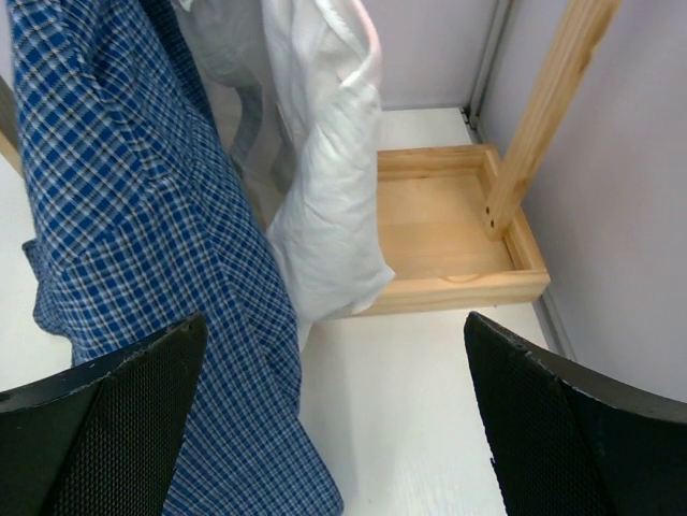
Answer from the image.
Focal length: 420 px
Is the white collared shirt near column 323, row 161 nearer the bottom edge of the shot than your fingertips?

No.

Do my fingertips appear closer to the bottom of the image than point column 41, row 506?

No.

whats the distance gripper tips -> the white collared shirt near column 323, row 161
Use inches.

3.5 in from the fingertips.

